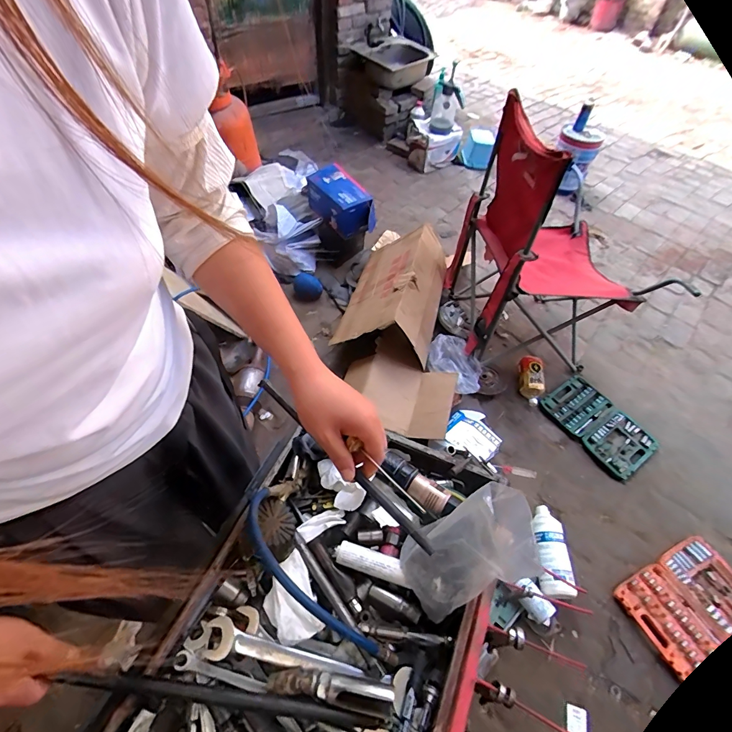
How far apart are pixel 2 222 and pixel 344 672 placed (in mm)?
562

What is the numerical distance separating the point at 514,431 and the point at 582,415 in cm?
27.9

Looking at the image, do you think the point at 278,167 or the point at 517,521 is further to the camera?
the point at 278,167

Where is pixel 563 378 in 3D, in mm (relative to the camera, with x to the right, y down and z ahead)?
(845, 52, 1652)

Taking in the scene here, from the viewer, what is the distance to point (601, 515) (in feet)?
4.307

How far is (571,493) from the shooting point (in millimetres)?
1364

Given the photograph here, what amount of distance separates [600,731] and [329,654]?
0.950 m

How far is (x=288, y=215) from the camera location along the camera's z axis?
1884mm

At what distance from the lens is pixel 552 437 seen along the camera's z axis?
4.884 feet

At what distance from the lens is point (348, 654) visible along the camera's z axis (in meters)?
0.502

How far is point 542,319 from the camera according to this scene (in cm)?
193.9

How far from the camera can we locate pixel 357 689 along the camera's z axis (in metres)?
0.451

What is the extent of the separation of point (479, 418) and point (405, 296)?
518mm

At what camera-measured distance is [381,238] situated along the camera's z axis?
2.124 metres

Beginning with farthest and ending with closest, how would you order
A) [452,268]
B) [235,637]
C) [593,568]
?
1. [452,268]
2. [593,568]
3. [235,637]

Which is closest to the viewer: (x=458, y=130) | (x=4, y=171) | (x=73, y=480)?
(x=4, y=171)

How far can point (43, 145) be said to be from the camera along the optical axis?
170 millimetres

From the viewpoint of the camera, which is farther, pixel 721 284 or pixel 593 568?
pixel 721 284

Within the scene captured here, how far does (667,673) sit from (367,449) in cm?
126.2

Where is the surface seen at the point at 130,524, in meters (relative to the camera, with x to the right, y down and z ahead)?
(-0.285, 0.192, 0.466)

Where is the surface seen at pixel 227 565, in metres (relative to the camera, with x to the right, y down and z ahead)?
(-0.210, 0.302, 0.584)

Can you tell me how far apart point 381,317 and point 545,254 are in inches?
33.27

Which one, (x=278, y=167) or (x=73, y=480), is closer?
(x=73, y=480)
